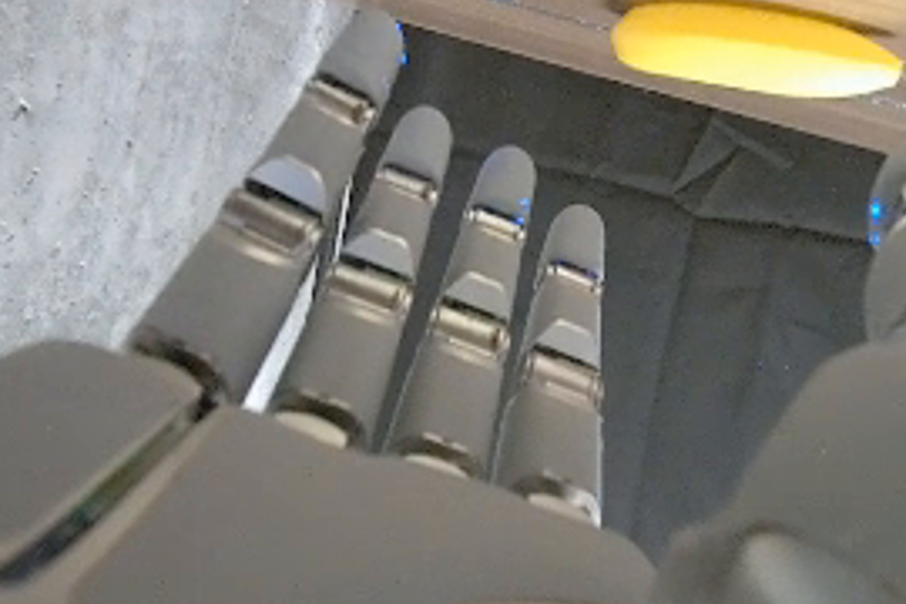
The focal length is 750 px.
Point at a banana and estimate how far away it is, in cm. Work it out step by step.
Position in the image: (753, 45)
Edges: (616, 27), (901, 72)
Size in pixels = sqrt((901 - 616)**2 + (72 - 27)**2) = 289 px
True size ~ 13.8 cm
Depth = focal length * true size / size in pixels = 750 * 13.8 / 289 = 35.8 cm
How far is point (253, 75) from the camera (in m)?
0.673
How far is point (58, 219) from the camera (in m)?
0.456
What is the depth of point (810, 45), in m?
0.334
